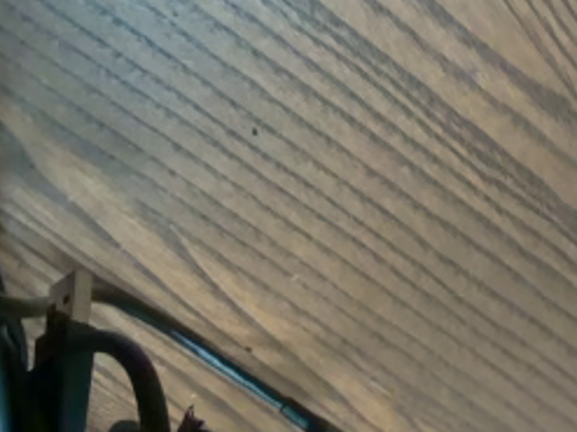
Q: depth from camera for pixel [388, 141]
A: I'd estimate 25.3cm.
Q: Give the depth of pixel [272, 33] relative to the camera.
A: Somewhere near 22.1cm.
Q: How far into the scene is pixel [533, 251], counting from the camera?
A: Maybe 29.9cm.
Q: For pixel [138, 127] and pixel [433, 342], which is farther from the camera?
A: Looks like pixel [433, 342].
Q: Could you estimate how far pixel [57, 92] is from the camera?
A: Looks like 20.4cm.
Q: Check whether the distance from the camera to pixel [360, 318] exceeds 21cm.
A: yes
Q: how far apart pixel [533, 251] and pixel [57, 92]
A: Roughly 18.7cm in a straight line.
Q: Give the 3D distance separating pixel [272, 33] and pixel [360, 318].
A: That's roughly 11.4cm.
